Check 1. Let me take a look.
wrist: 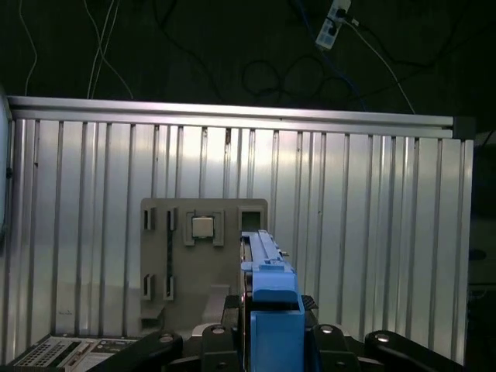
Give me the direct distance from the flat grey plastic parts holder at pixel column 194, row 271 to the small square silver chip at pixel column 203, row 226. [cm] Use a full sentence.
Between the flat grey plastic parts holder at pixel column 194, row 271 and the small square silver chip at pixel column 203, row 226, the distance is 7.8 cm.
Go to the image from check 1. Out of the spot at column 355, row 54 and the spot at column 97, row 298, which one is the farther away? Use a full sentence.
For the spot at column 355, row 54 versus the spot at column 97, row 298, the deeper object is the spot at column 355, row 54.
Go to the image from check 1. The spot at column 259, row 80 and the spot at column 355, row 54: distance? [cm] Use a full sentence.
Taking depth into account, the spot at column 259, row 80 and the spot at column 355, row 54 are 44.0 cm apart.
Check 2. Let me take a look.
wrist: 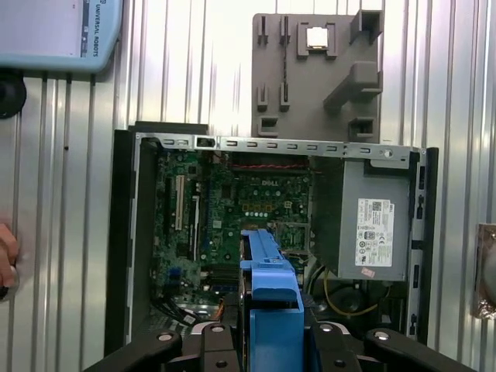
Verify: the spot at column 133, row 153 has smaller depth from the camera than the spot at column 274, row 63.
Yep.
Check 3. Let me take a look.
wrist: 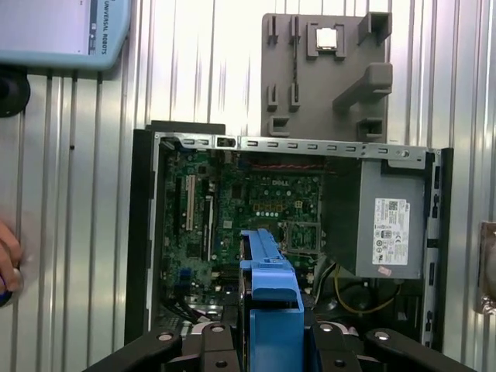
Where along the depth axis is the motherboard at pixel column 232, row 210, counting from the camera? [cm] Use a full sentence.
The camera sees the motherboard at pixel column 232, row 210 at a depth of 49.0 cm.
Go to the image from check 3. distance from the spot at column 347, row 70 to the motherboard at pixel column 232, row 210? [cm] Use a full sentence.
The estimated distance from the motherboard at pixel column 232, row 210 to the spot at column 347, row 70 is 30.0 cm.
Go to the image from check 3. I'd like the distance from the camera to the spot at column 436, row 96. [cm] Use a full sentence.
The camera's distance to the spot at column 436, row 96 comes out to 52.6 cm.
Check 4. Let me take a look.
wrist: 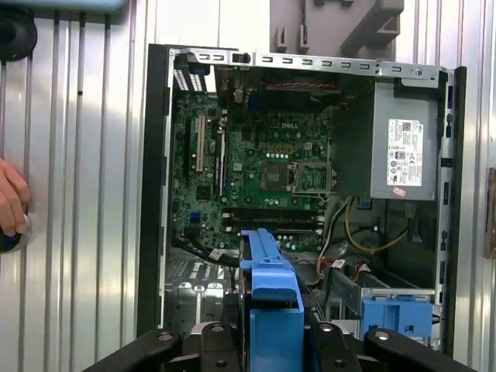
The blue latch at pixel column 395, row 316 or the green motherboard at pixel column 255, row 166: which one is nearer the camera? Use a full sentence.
Checking the blue latch at pixel column 395, row 316 against the green motherboard at pixel column 255, row 166, the one with less depth is the blue latch.
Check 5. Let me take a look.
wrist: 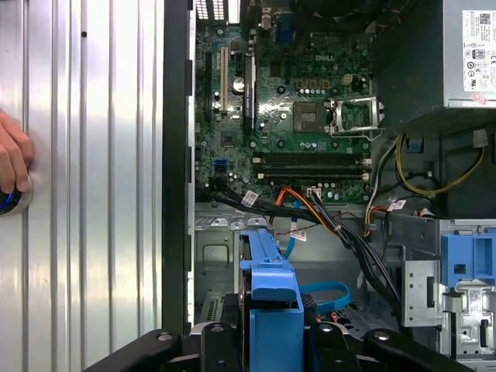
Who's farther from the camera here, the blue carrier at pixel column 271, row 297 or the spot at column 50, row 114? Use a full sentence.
When the blue carrier at pixel column 271, row 297 and the spot at column 50, row 114 are compared by camera distance, the farther is the spot at column 50, row 114.
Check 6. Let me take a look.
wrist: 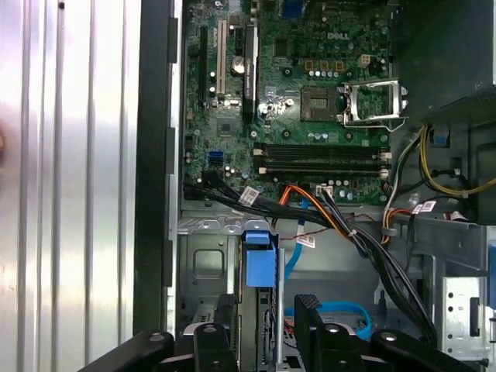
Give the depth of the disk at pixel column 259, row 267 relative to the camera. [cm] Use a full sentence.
The estimated depth of the disk at pixel column 259, row 267 from the camera is 22.0 cm.
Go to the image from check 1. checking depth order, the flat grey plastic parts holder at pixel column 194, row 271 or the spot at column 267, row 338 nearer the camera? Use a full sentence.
Comparing how far the flat grey plastic parts holder at pixel column 194, row 271 and the spot at column 267, row 338 are from the camera, the nearer is the spot at column 267, row 338.
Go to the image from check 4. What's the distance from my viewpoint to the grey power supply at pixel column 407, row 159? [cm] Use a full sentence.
From the lens, the grey power supply at pixel column 407, row 159 is about 35.9 cm away.
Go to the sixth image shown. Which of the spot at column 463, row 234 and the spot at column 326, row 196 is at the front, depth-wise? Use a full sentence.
For the spot at column 463, row 234 versus the spot at column 326, row 196, closer to the camera is the spot at column 463, row 234.
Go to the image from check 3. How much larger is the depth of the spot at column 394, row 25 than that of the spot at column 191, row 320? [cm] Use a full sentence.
The distance from the camera to the spot at column 394, row 25 exceeds that to the spot at column 191, row 320 by 9.3 cm.
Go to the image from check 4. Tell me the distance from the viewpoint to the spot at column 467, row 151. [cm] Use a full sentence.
By my estimate, the spot at column 467, row 151 is 53.1 cm from the camera.
